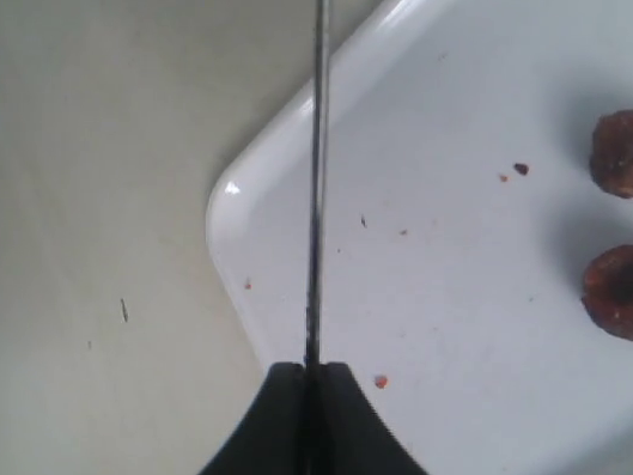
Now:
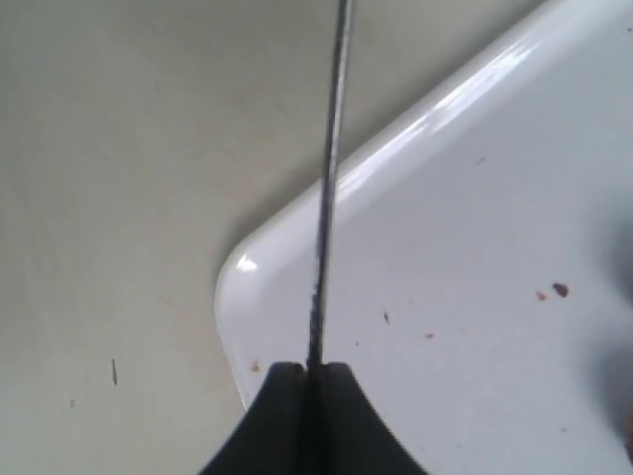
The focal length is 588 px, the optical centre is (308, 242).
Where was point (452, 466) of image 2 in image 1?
[431, 346]
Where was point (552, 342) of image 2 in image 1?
[515, 219]
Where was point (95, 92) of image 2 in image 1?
[80, 50]
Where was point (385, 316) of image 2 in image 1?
[363, 221]
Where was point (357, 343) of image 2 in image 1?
[338, 249]
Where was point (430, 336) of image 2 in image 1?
[403, 233]
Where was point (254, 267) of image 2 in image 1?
[239, 190]
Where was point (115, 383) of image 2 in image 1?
[126, 320]
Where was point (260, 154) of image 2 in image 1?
[236, 85]
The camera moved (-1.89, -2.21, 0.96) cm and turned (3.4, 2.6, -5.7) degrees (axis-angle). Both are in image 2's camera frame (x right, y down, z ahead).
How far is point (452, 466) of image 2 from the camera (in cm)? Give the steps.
In image 1: (431, 346)
Lens distortion: small
Corrected for the turn = (431, 346) rotated by (-3.4, -2.6, 5.7) degrees = (392, 392)
Parallax in y = 392 − 466 = -74 px
Pixels from centre = 392 − 242 = 150 px
Depth = (focal length × move down − pixels from centre × move ahead) ÷ parallax = (588 × (-2.21) − 150 × 0.96) ÷ (-74) = (-1299.48 − 144) ÷ (-74) = -1443.48 ÷ (-74) = 19.5 cm
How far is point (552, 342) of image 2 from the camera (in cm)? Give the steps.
In image 1: (515, 219)
Lens distortion: small
Corrected for the turn = (515, 219) rotated by (-3.4, -2.6, 5.7) degrees = (485, 273)
Parallax in y = 273 − 342 = -69 px
Pixels from centre = 273 − 242 = 31 px
Depth = (focal length × move down − pixels from centre × move ahead) ÷ parallax = (588 × (-2.21) − 31 × 0.96) ÷ (-69) = (-1299.48 − 29.76) ÷ (-69) = -1329.24 ÷ (-69) = 19.3 cm
